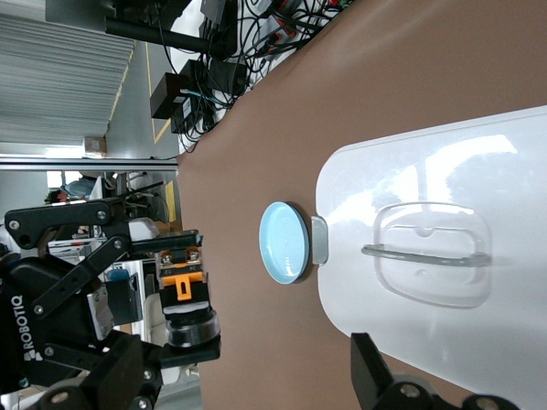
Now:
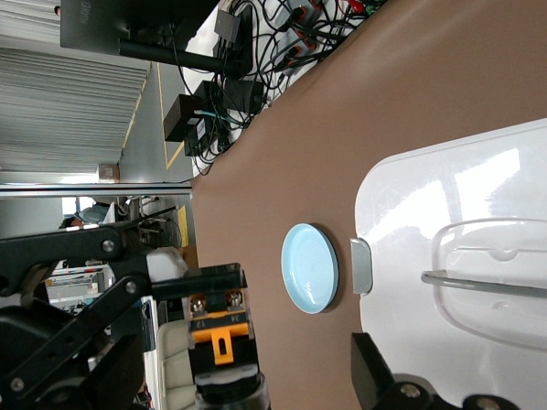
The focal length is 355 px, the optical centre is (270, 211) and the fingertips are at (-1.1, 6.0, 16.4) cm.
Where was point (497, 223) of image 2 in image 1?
[421, 206]
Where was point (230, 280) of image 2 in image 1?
[188, 240]
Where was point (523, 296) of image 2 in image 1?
[437, 265]
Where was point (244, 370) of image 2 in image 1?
[199, 304]
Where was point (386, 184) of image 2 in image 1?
[341, 170]
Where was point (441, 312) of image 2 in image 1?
[379, 278]
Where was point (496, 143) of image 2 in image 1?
[422, 140]
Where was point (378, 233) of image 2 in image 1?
[334, 212]
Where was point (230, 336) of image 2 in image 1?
[189, 281]
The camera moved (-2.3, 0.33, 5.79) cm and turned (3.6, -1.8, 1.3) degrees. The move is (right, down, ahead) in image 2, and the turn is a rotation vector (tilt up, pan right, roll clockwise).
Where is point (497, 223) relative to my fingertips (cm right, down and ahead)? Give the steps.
In image 1: (421, 206)
Lens distortion: small
Without the rotation = (421, 206) rotated by (-3.6, 1.8, -1.3) degrees = (435, 225)
Disparity in x = 435 − 497 = -62 px
Pixels from centre = 435 − 270 = 165 px
Depth = (focal length × move right − pixels from centre × move ahead) ÷ disparity = (355 × (-2.3) − 165 × 5.79) ÷ (-62) = (-816.5 − 955.35) ÷ (-62) = -1771.85 ÷ (-62) = 28.6 cm
Right of the camera ≈ 18.5 cm
Down from the camera ≈ 1.0 cm
Offset = (right, down, depth) − fingertips = (18.5, 1.0, 28.6) − (-1.1, 6.0, 16.4) = (19.6, -5.0, 12.2) cm
Would closing now pinch that exact spot? no
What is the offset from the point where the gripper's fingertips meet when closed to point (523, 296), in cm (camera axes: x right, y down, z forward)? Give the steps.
In image 1: (437, 265)
Lens distortion: small
Without the rotation = (437, 265) rotated by (-3.6, 1.8, -1.3) degrees = (454, 285)
Disparity in x = 454 − 523 = -69 px
Pixels from centre = 454 − 270 = 184 px
Depth = (focal length × move right − pixels from centre × move ahead) ÷ disparity = (355 × (-2.3) − 184 × 5.79) ÷ (-69) = (-816.5 − 1065.36) ÷ (-69) = -1881.86 ÷ (-69) = 27.3 cm
Right of the camera ≈ 19.7 cm
Down from the camera ≈ 6.7 cm
Offset = (right, down, depth) − fingertips = (19.7, 6.7, 27.3) − (-1.1, 6.0, 16.4) = (20.8, 0.7, 10.9) cm
Would closing now pinch that exact spot? no
